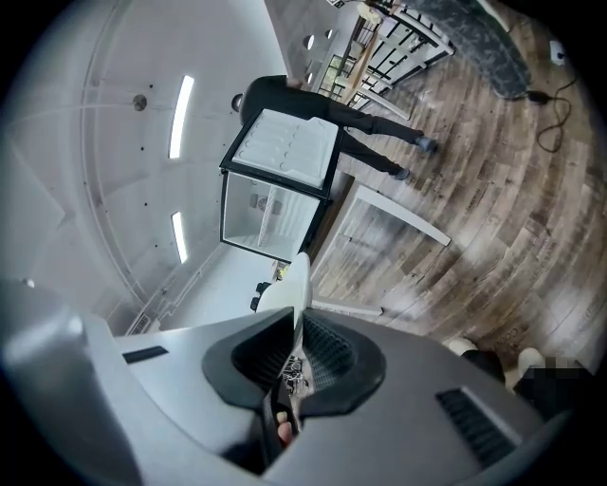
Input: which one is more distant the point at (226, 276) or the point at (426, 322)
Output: The point at (226, 276) is farther.
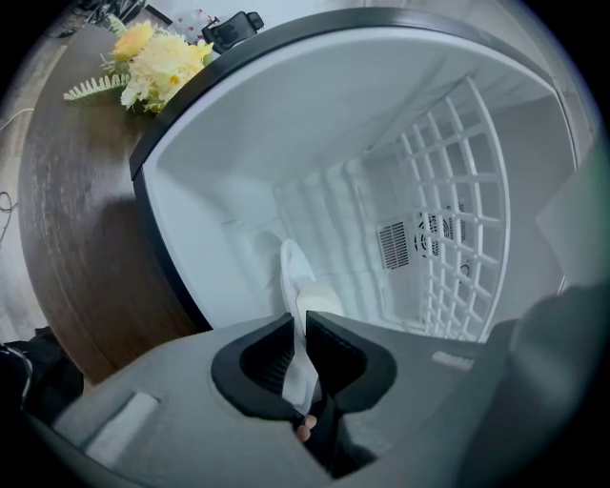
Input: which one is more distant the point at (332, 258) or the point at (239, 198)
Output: The point at (332, 258) is farther.
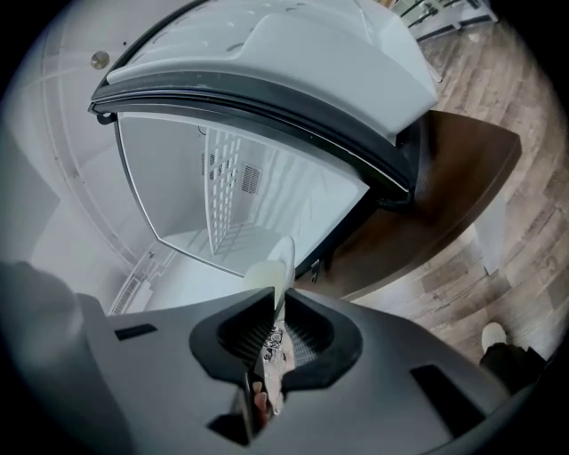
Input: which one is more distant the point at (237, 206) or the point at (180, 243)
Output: The point at (237, 206) is farther.
